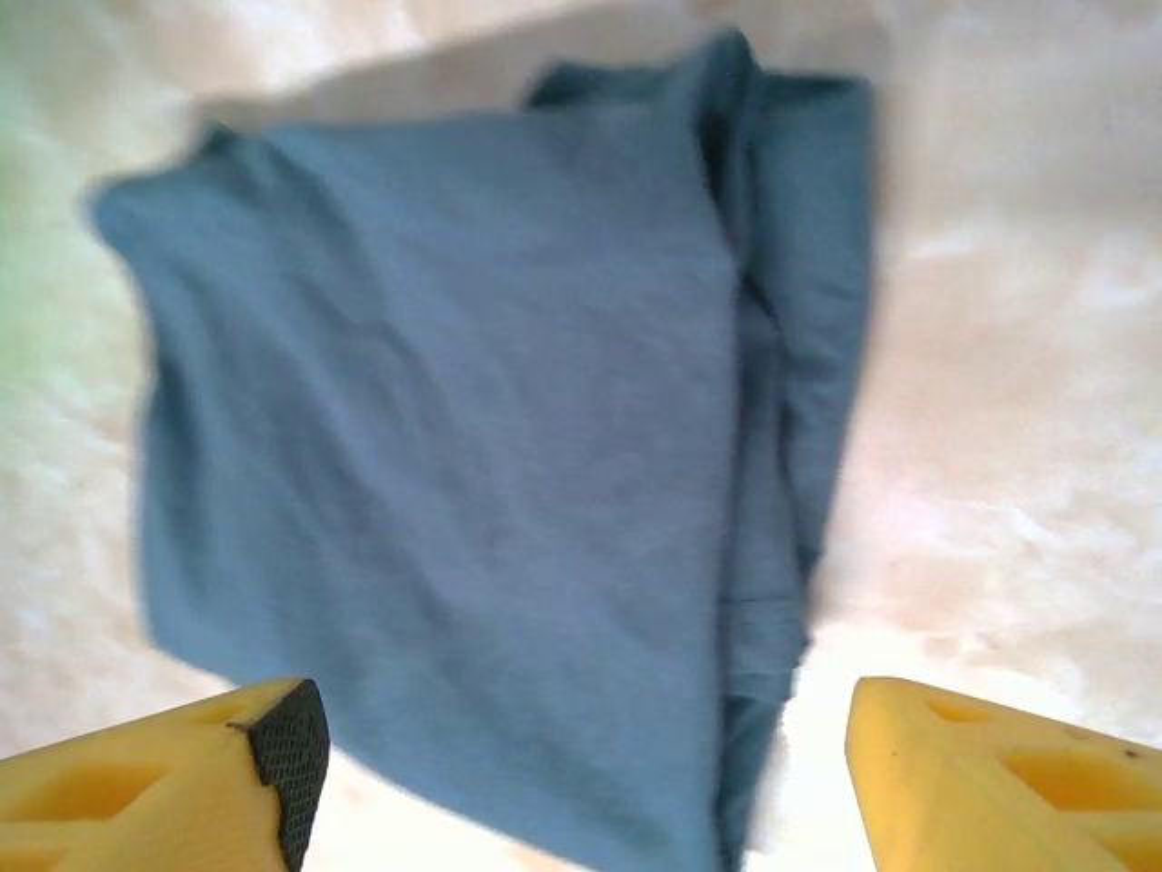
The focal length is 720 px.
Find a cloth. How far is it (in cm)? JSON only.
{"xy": [505, 386], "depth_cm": 19.8}
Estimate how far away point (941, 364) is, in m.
0.167
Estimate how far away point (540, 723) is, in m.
0.212
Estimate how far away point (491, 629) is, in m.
0.218
